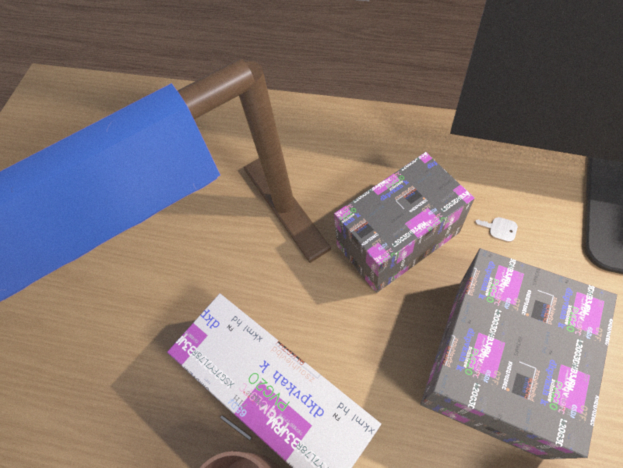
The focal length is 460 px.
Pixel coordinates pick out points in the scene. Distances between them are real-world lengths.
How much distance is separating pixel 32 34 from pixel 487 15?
6.470ft

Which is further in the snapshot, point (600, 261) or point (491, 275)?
point (600, 261)

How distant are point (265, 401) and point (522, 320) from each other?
235 mm

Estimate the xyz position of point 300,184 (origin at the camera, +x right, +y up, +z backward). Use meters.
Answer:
(-0.013, 0.063, -0.590)

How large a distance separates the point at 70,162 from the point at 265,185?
0.893ft

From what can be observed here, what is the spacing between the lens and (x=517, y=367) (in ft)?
1.247

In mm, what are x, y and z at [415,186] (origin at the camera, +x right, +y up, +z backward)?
(108, 50, -482)

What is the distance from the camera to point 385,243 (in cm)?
45.5

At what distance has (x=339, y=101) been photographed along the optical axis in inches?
25.42

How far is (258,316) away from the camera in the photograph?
51.7 centimetres

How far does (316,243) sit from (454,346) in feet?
0.668

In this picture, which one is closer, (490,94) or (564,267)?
(490,94)

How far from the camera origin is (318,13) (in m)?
1.702

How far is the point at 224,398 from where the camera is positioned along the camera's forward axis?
1.362 ft

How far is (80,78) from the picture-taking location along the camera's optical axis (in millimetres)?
713

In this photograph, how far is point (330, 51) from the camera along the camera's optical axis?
161.0 cm

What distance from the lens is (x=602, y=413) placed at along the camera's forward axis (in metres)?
0.444

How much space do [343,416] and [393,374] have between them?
0.315 feet

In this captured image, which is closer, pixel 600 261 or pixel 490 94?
pixel 490 94

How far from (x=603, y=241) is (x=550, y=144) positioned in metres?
0.131

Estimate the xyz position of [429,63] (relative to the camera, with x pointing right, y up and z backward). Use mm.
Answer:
(394, 568, -1544)

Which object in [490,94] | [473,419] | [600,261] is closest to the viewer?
[473,419]

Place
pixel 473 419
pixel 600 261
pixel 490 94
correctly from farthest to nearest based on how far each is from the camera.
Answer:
1. pixel 600 261
2. pixel 490 94
3. pixel 473 419
